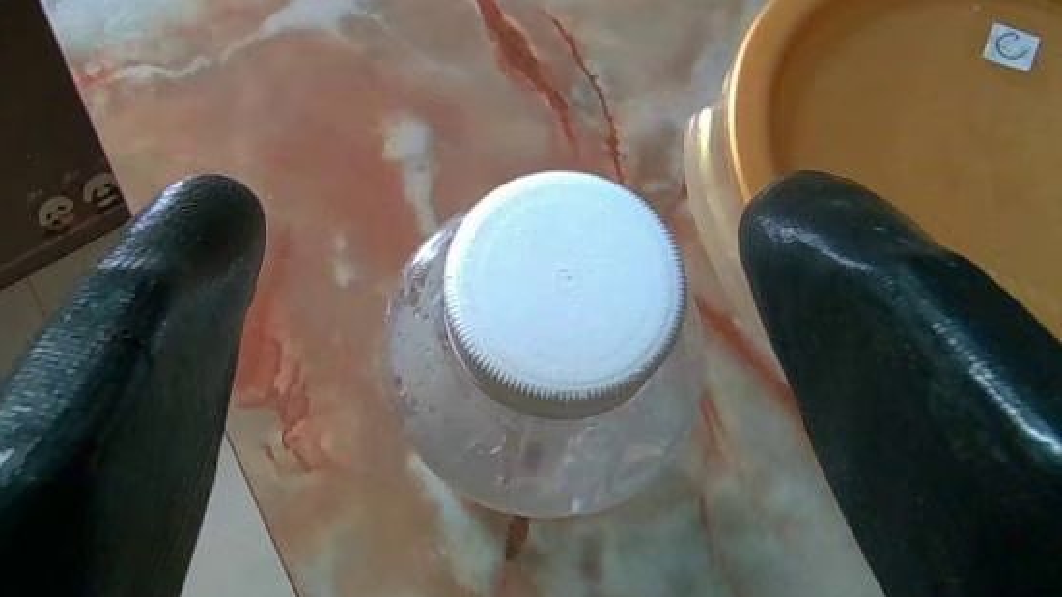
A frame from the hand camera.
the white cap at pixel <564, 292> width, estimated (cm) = 2.9
